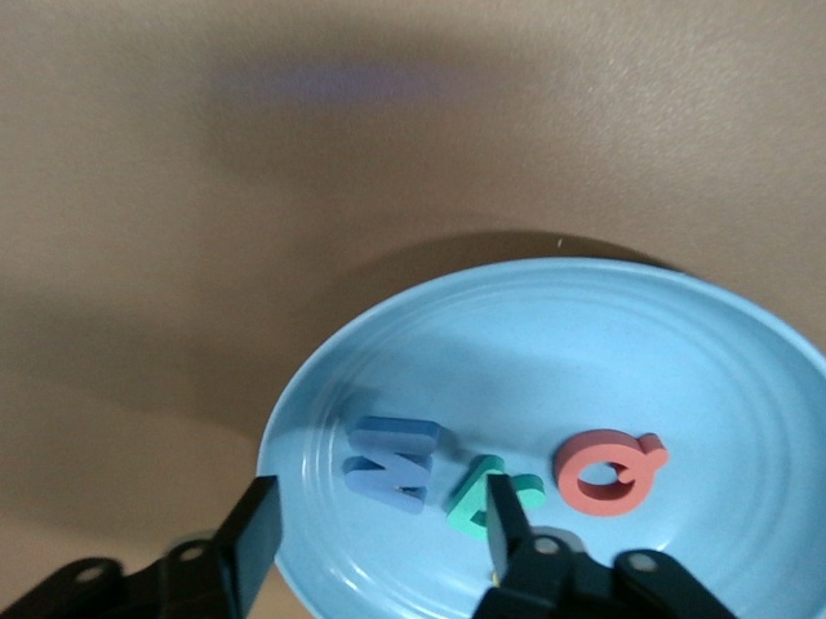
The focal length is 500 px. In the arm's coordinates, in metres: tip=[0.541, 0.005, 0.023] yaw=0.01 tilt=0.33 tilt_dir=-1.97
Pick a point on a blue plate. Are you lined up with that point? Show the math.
Blue plate: pixel (580, 348)
Spot straight below the gripper: (392, 454)
Gap right in the image: about 0.061 m
Gap up in the image: about 0.045 m
Image right, in the arm's axes = (cos(yaw), sin(yaw)) = (cos(0.01), sin(0.01)) = (1.000, 0.010)
Image up, in the arm's axes = (-sin(yaw), cos(yaw)) = (-0.010, 1.000)
Move = gap right * image right + gap up * image up = 0.061 * (1.000, 0.010) + 0.045 * (-0.010, 1.000) = (0.061, 0.046) m
Target = tip + move = (0.541, 0.005) + (0.061, 0.046) = (0.602, 0.051) m
Length of the move = sqrt(0.061^2 + 0.046^2) = 0.076 m
Lined up (within 0.02 m)? 0.076 >= 0.02, so no
